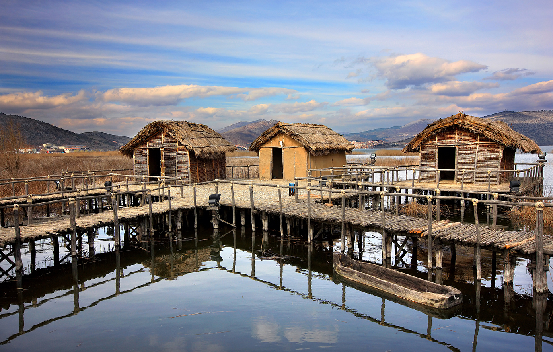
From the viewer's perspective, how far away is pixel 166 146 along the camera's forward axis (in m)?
22.9

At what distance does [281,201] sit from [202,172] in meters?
9.71

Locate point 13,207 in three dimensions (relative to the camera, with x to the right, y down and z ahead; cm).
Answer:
(-695, 82, 1018)

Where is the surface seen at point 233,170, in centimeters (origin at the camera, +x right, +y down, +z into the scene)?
(-385, -47, 3469)

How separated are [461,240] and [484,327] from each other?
2.39 m

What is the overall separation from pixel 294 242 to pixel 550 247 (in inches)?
325

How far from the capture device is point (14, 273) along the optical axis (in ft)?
36.8

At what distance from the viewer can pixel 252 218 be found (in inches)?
619

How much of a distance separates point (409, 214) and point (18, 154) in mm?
27109

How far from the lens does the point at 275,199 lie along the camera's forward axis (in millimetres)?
17625

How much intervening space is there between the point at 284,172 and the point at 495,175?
1189 centimetres

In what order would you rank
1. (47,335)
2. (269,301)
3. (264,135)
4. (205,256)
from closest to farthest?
1. (47,335)
2. (269,301)
3. (205,256)
4. (264,135)

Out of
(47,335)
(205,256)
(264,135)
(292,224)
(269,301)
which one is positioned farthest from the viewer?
(264,135)

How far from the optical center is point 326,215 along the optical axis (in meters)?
13.6

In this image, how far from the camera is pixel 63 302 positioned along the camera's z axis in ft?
30.9

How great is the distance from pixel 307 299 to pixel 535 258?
526 centimetres

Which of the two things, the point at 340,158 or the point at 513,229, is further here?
the point at 340,158

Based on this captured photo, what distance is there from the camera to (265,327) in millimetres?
8008

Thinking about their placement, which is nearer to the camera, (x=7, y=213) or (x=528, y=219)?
(x=528, y=219)

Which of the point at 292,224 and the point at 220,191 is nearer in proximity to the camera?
the point at 292,224

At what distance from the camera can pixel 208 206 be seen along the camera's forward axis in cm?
1598

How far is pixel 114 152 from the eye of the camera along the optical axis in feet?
182

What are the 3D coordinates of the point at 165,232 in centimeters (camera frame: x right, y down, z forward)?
(-474, 243, 1647)
